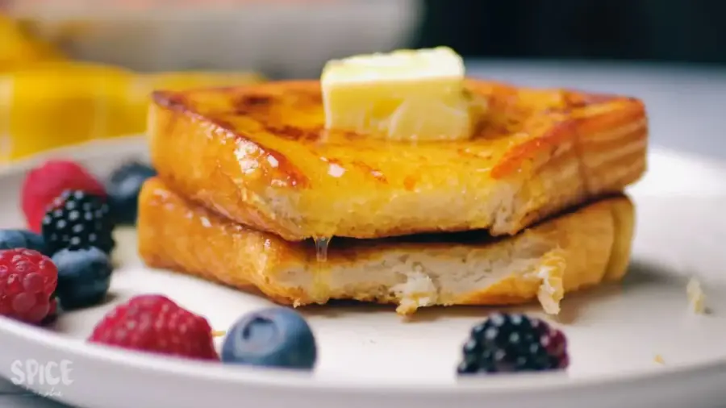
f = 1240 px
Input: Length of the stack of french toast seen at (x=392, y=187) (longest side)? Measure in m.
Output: Around 0.111 m.
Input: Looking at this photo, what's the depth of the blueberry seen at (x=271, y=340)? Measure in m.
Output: Around 0.228 m.
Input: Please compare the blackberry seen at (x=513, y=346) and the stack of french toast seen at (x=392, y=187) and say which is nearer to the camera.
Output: The blackberry.
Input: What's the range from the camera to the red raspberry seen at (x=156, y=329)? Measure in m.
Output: Around 0.231 m.
